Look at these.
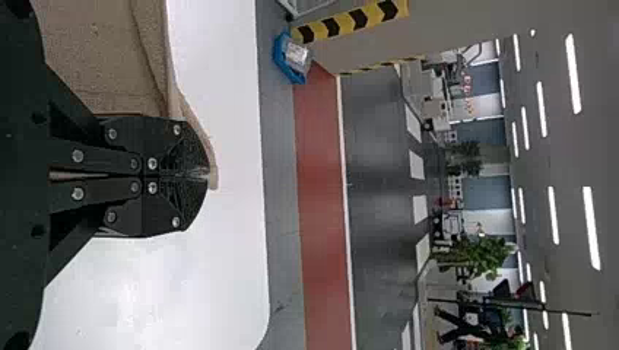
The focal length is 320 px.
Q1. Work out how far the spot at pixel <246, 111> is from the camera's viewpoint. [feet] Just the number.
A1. 1.3

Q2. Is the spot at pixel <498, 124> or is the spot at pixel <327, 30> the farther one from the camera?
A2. spot at pixel <498, 124>

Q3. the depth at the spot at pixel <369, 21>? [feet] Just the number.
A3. 6.5

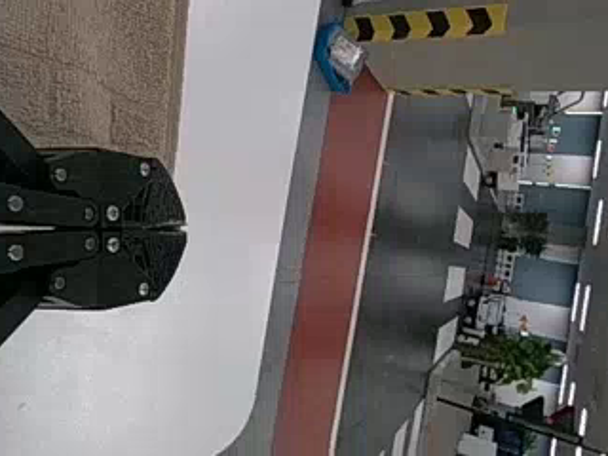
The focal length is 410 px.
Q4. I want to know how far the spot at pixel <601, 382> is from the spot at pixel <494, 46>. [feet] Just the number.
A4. 27.2

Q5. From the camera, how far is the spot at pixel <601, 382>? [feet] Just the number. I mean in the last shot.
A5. 24.8

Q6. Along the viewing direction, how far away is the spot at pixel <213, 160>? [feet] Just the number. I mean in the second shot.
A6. 1.0

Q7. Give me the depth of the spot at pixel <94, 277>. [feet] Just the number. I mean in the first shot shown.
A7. 0.7

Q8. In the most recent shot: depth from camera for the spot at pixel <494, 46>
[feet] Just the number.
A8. 6.4

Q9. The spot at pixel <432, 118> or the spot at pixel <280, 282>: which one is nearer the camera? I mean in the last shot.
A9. spot at pixel <280, 282>

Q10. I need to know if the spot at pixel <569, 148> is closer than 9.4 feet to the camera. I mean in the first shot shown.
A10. No

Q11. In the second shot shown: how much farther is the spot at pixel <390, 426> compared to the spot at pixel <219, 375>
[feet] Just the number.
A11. 13.0

